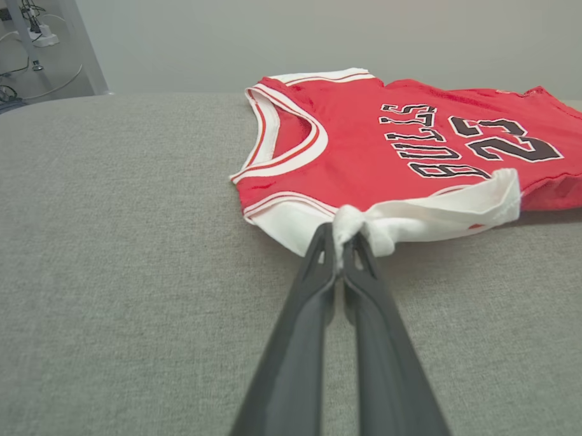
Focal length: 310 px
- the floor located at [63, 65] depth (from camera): 53.6 in
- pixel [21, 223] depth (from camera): 9.2 in
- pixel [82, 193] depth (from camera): 9.9 in
